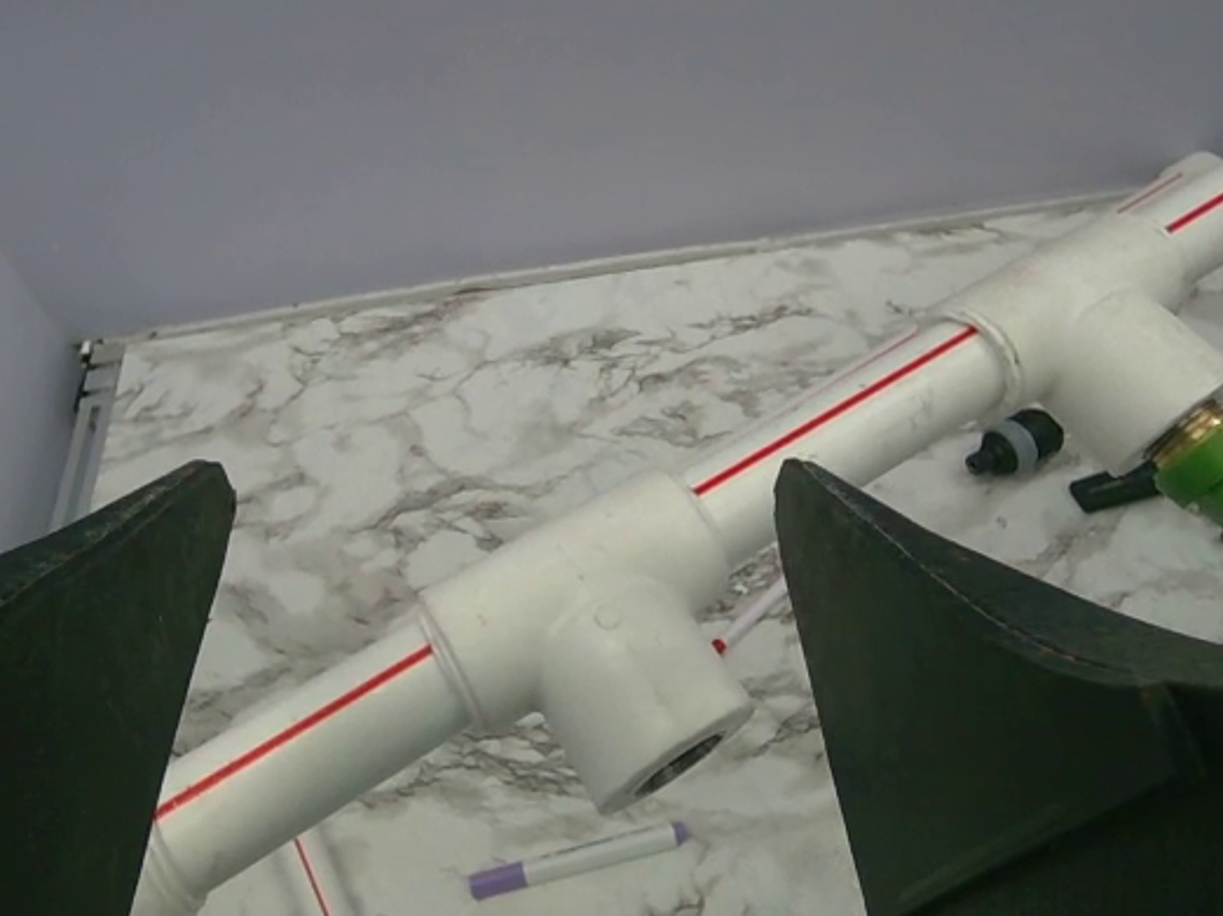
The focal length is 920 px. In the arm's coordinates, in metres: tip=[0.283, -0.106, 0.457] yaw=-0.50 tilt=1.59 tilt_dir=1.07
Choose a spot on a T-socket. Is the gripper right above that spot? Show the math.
T-socket: at (1102, 319)
Going straight down, the gripper lands at: (526, 609)
Offset right in the image ≈ 0.140 m
Offset up in the image ≈ 0.069 m
Image right, in the arm's axes = (cos(yaw), sin(yaw)) = (cos(-0.50), sin(-0.50)) = (0.878, -0.479)
Image up, in the arm's axes = (-sin(yaw), cos(yaw)) = (0.479, 0.878)
Move = offset right * image right + offset up * image up = 0.140 * (0.878, -0.479) + 0.069 * (0.479, 0.878) = (0.156, -0.006) m
Target = tip + move = (0.283, -0.106) + (0.156, -0.006) = (0.439, -0.112) m
Length of the move = sqrt(0.156^2 + (-0.006)^2) = 0.156 m
Lined up (within 0.02 m)? 0.156 >= 0.02, so no
